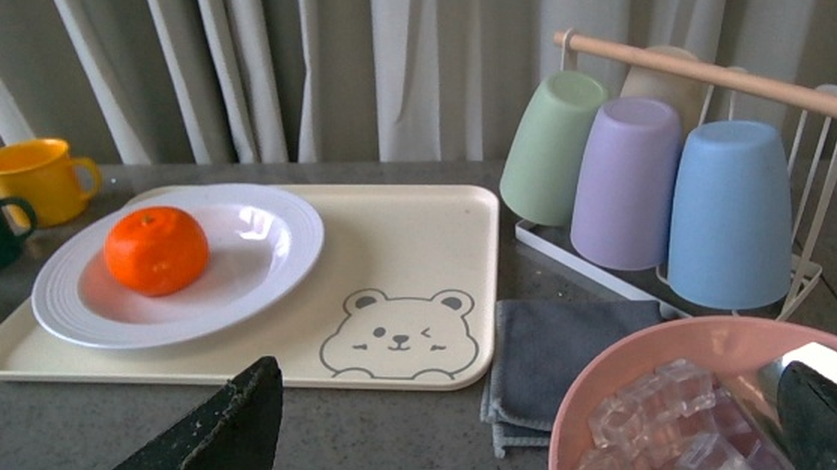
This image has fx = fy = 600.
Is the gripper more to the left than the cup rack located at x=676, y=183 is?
Yep.
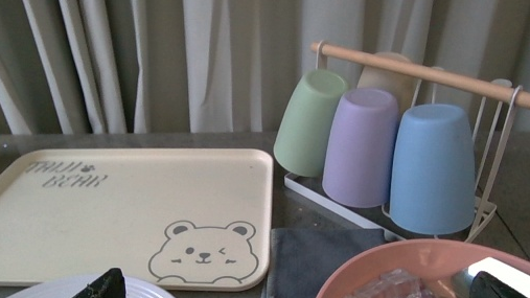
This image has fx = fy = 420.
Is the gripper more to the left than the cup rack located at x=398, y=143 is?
Yep.
